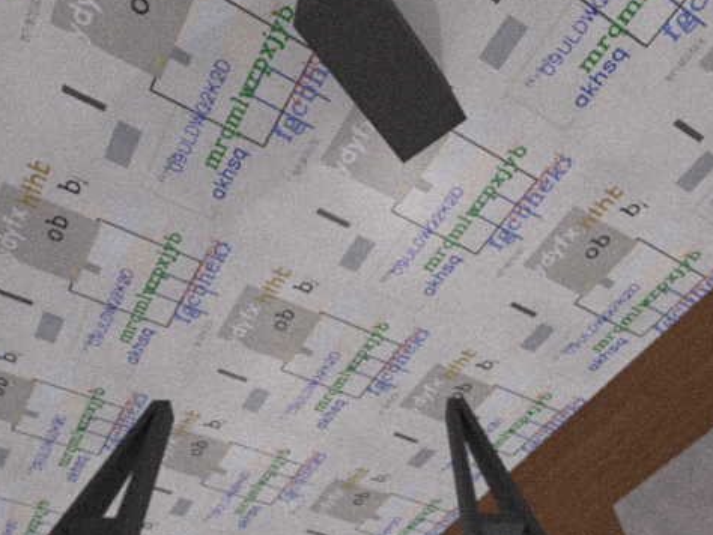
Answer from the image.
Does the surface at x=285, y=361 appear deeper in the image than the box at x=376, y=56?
Yes
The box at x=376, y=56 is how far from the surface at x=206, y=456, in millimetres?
They're about 367 mm apart.
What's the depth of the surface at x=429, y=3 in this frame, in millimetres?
Around 306 mm.
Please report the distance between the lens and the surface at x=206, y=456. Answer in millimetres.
About 498 mm from the camera.
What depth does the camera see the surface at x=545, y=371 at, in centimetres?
The camera is 46 cm from the surface at x=545, y=371.
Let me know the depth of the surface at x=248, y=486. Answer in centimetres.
That's 52 cm.
